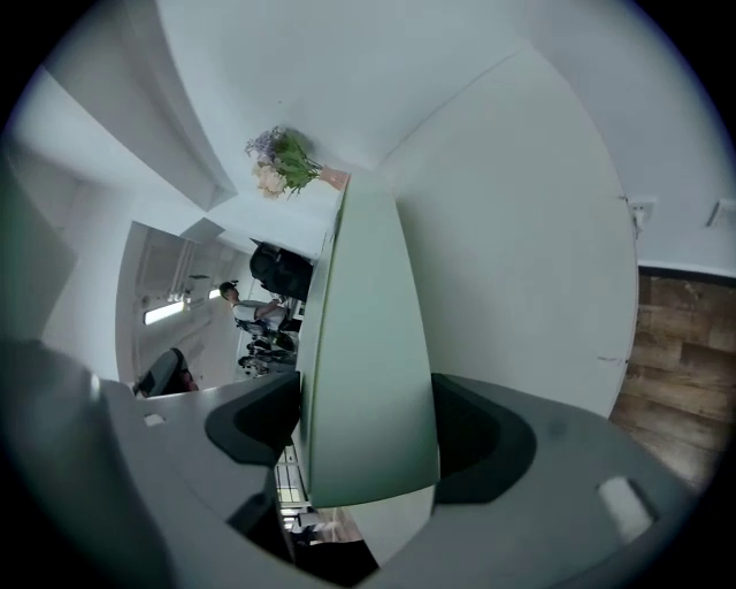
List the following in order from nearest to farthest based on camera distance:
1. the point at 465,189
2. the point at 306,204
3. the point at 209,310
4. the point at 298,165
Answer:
the point at 465,189
the point at 298,165
the point at 306,204
the point at 209,310

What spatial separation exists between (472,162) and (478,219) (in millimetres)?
72

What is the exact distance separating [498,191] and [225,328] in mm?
6339

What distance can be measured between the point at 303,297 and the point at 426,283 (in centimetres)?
123.8

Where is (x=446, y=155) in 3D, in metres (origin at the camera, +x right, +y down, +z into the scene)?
(0.098, -0.166, 0.166)

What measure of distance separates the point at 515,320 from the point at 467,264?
0.179 feet

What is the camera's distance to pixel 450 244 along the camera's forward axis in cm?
13.8

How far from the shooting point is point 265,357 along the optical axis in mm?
3857

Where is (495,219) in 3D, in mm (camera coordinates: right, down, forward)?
(93, -53, 103)

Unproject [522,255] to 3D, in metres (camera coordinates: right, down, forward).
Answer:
(0.094, -0.022, 0.082)

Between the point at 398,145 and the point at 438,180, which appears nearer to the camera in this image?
the point at 438,180

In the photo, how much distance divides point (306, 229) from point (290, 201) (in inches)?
9.09

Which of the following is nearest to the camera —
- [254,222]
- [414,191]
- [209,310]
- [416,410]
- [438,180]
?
[416,410]

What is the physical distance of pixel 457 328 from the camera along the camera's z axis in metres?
0.112

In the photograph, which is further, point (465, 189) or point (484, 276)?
point (465, 189)

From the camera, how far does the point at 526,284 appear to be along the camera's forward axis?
77mm

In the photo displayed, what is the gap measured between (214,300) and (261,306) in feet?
13.477

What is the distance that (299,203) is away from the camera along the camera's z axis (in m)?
0.799

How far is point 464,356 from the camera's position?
3.97 inches

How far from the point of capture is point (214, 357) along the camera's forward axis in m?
4.033

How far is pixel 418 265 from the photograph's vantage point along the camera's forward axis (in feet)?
0.561

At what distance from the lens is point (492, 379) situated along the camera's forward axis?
0.080 meters
